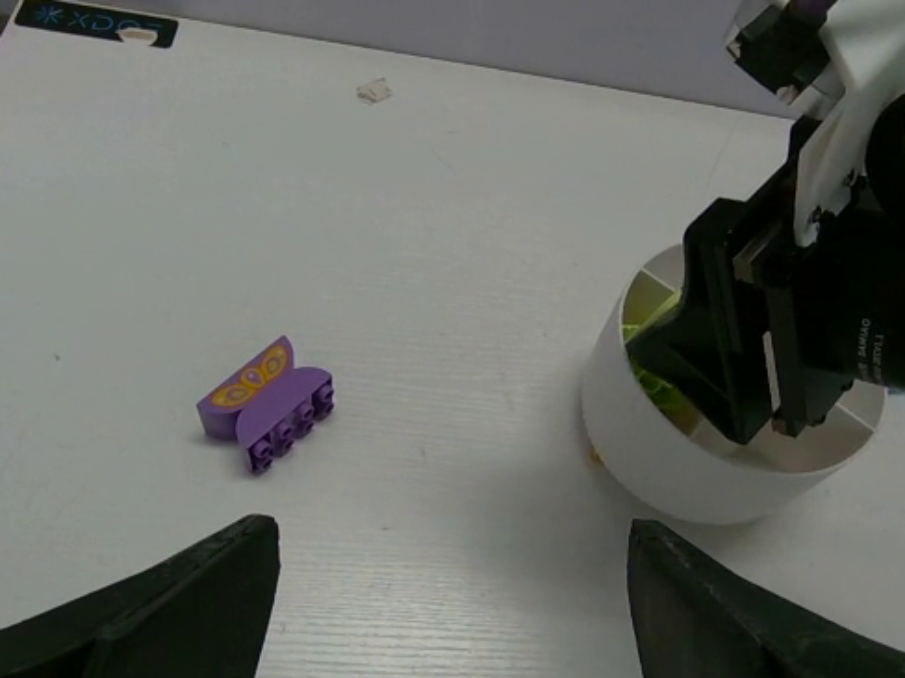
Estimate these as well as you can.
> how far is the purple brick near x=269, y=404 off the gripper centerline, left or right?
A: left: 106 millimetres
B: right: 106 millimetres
A
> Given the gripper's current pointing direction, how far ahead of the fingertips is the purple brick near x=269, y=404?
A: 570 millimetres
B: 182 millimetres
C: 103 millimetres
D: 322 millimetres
B
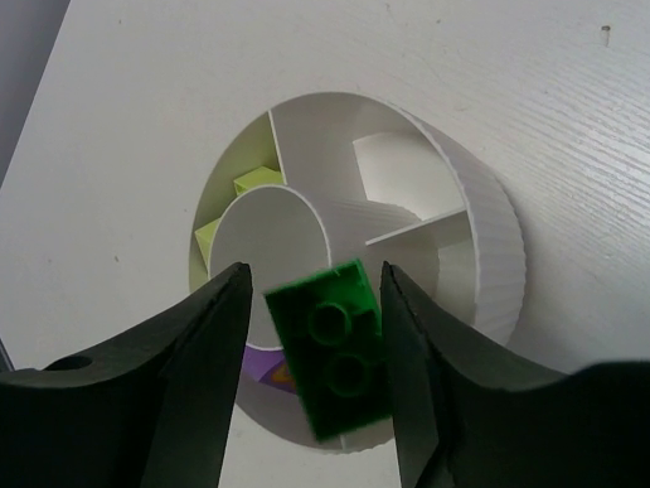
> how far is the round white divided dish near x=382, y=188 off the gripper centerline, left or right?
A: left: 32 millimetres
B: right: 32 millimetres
B
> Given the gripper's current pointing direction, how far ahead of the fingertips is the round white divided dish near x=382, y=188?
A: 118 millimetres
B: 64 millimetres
A
